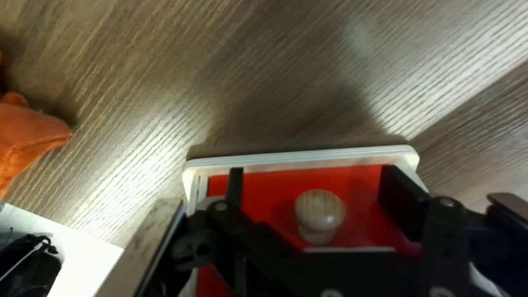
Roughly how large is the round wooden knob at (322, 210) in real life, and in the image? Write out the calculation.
True size: about 2.5 cm
Opposite edges: (295, 210), (345, 210)
Apparent size = 345 - 295 = 50 px
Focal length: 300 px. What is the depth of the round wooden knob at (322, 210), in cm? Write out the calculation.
Depth = focal length * true size / apparent size = 300 * 2.5 / 50 = 15.0 cm
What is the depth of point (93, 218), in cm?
22.6
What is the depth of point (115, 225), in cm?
23.3
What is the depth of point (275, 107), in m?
0.171
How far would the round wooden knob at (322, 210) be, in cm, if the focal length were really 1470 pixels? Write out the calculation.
Depth = focal length * true size / apparent size = 1470 * 2.5 / 50 = 73.5 cm
